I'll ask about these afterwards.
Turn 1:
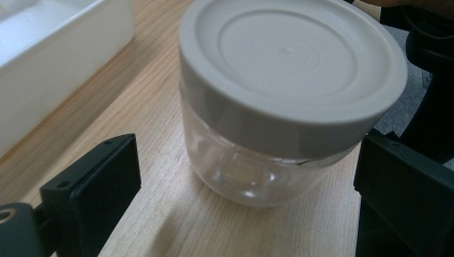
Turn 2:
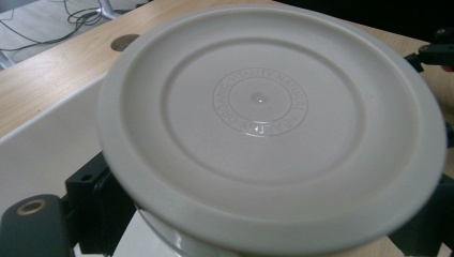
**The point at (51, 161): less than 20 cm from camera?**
yes

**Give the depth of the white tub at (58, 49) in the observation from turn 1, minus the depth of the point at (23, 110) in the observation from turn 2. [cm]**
-13.9 cm

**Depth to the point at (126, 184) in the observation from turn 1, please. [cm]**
roughly 7.9 cm

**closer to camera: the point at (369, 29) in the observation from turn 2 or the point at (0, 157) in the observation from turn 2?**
the point at (0, 157) in the observation from turn 2

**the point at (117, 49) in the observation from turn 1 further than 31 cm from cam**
no

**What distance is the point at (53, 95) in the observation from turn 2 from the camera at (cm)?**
roughly 28.5 cm

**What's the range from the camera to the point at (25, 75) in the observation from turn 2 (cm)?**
roughly 31.1 cm

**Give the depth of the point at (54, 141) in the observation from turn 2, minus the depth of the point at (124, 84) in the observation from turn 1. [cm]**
-3.9 cm

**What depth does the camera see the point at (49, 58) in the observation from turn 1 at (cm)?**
roughly 12.9 cm

